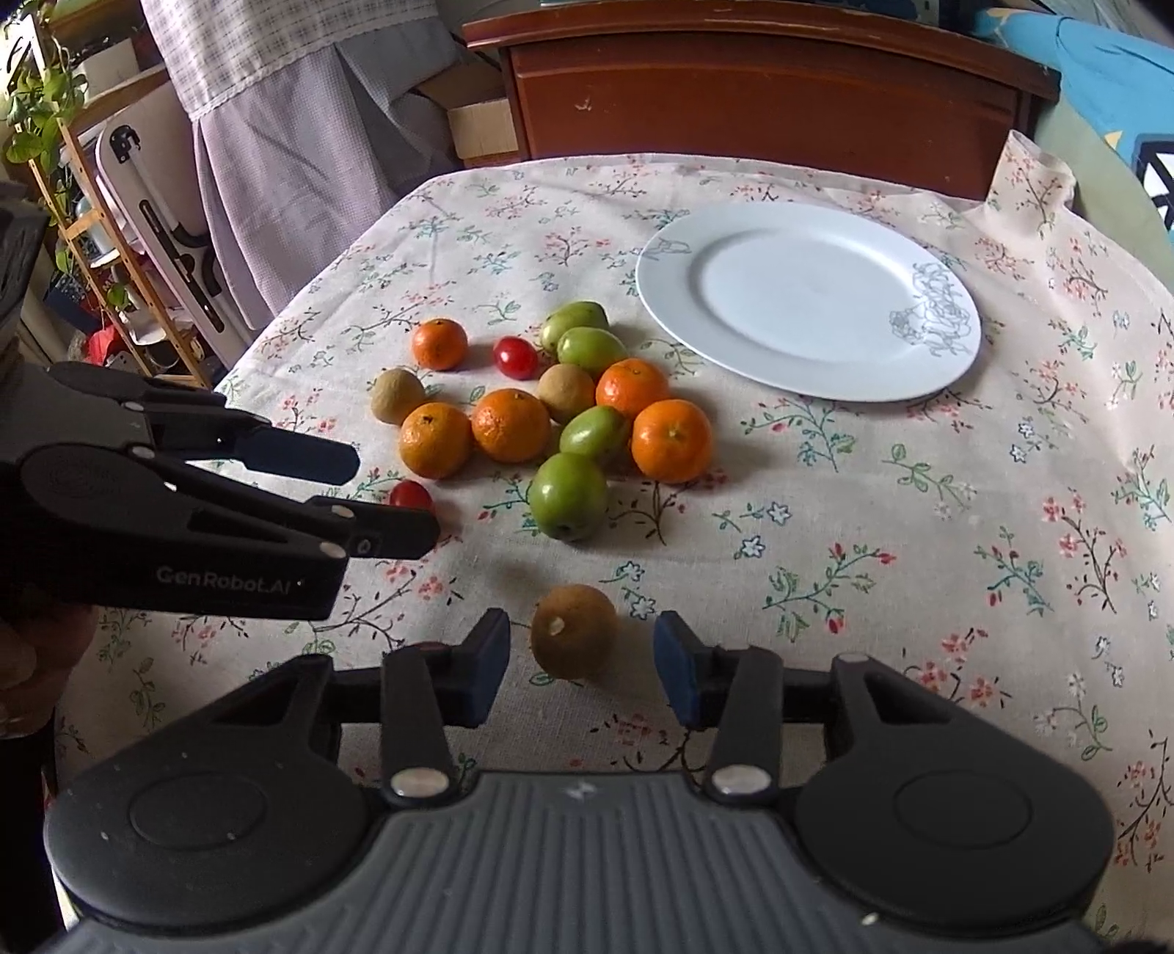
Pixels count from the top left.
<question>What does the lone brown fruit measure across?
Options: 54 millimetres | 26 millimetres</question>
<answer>26 millimetres</answer>
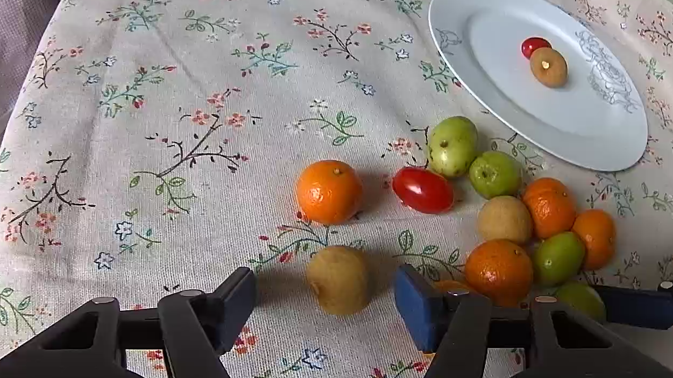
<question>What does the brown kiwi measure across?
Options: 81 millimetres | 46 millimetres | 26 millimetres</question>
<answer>26 millimetres</answer>
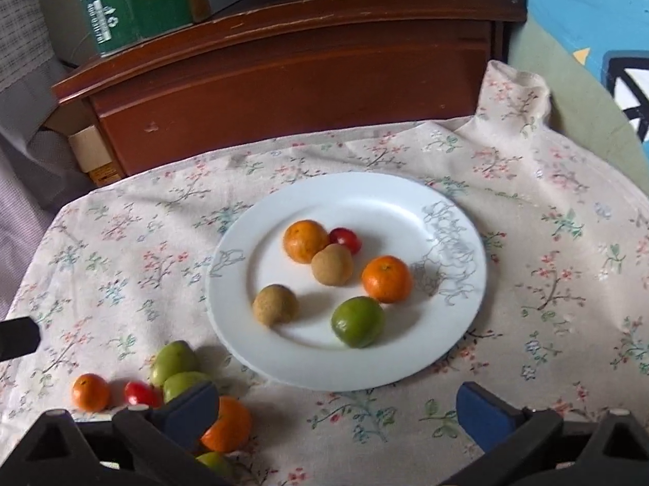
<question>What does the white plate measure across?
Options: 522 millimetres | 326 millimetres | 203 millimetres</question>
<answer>203 millimetres</answer>
